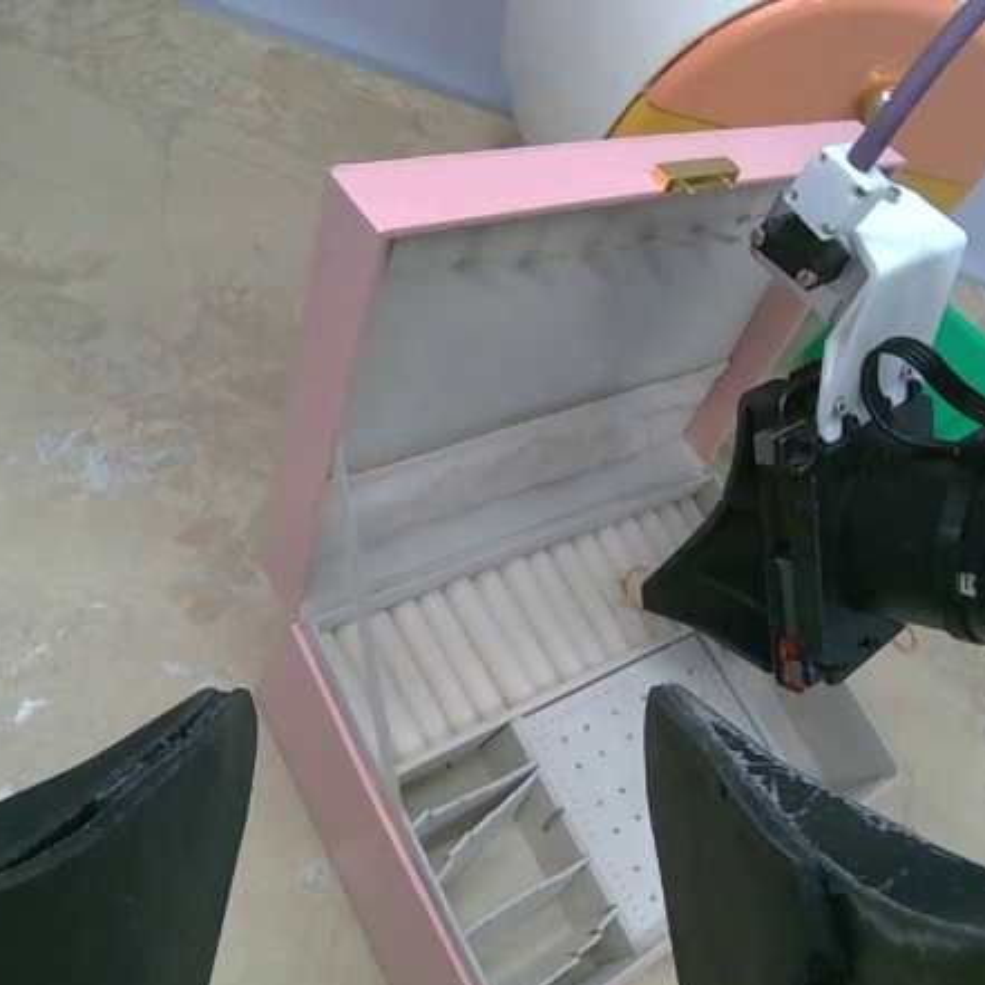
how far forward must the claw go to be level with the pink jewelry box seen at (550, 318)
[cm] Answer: Around 19.9 cm forward.
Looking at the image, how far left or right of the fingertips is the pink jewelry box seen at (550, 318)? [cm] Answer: Estimate: 2.6 cm to the right.
